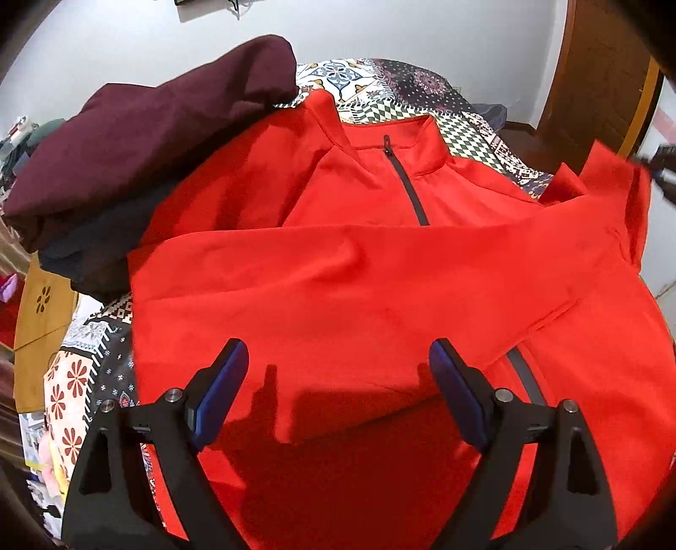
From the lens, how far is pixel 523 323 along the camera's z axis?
0.160 metres

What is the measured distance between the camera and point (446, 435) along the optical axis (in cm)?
12.4

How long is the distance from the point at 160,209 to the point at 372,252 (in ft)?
0.574

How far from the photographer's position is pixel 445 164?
0.951ft

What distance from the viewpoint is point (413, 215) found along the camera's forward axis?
24.2 centimetres

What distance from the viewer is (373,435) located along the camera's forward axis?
13.0 centimetres

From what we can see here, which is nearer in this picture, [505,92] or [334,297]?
[334,297]

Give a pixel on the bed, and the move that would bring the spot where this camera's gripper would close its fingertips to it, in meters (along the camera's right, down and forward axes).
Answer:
(472, 126), offset (0.283, -0.346, 0.305)

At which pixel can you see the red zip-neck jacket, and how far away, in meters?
(380, 270), 0.205 meters

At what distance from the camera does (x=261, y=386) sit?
0.470 feet

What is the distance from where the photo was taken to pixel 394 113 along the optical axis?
42.0 cm

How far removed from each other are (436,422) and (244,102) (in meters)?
0.246

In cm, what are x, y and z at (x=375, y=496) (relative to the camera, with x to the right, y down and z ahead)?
(2.0, 12.5, 10.6)

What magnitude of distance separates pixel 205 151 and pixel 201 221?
2.08 inches

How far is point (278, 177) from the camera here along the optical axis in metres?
0.199

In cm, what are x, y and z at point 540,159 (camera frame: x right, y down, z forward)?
(138.5, -78.9, 126.8)

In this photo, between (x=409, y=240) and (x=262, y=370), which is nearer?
(x=262, y=370)

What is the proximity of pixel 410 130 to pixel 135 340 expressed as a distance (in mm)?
376
